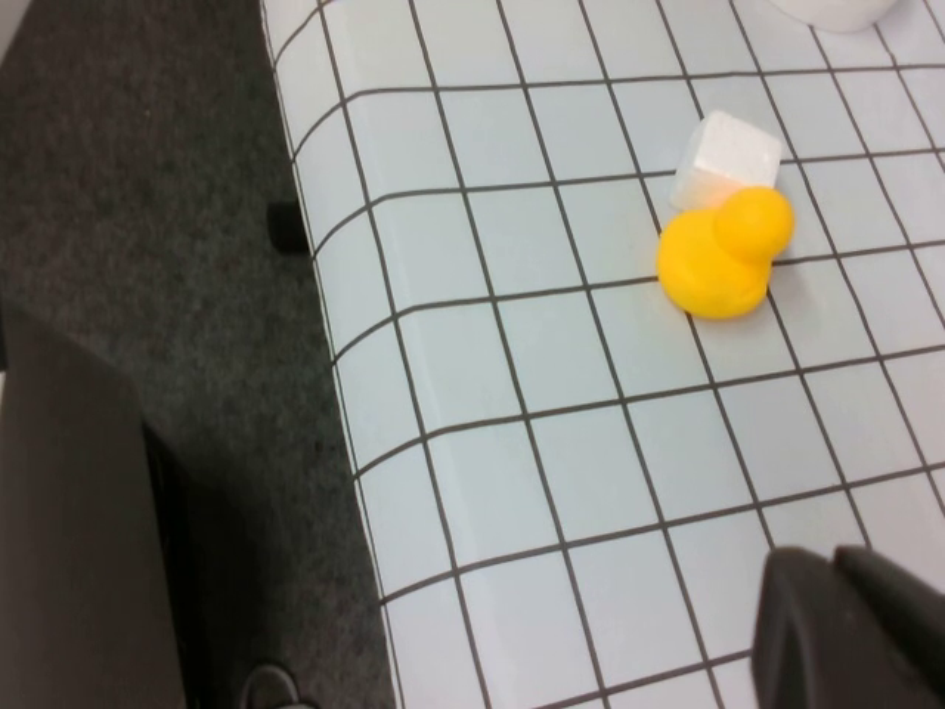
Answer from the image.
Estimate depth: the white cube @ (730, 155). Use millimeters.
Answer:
The depth is 370 mm.
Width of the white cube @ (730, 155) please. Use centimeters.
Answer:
About 3.5 cm, judging by the image.
